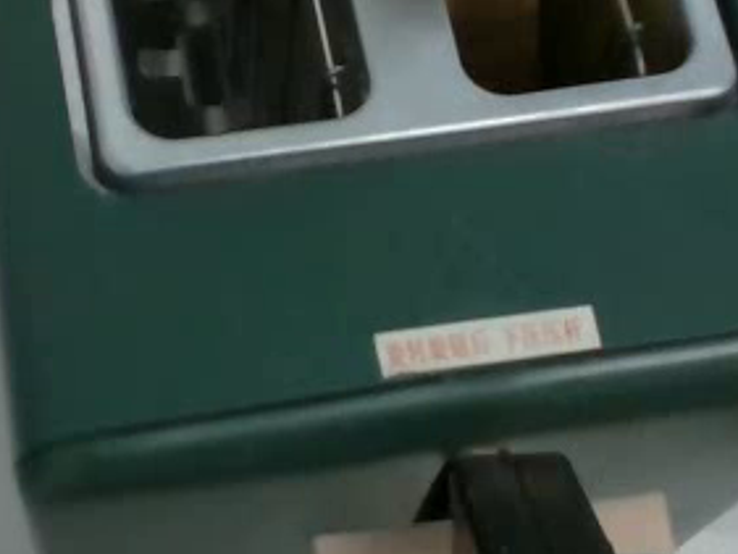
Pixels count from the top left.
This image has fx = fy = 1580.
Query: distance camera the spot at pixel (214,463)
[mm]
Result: About 202 mm.
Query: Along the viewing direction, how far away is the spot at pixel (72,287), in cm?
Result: About 20.6 cm.
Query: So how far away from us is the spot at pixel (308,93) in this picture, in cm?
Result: About 26.3 cm.
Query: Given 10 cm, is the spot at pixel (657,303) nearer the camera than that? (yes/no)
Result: No.
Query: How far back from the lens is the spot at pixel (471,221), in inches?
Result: About 8.4 in.
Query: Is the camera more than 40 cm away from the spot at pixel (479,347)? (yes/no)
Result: No.
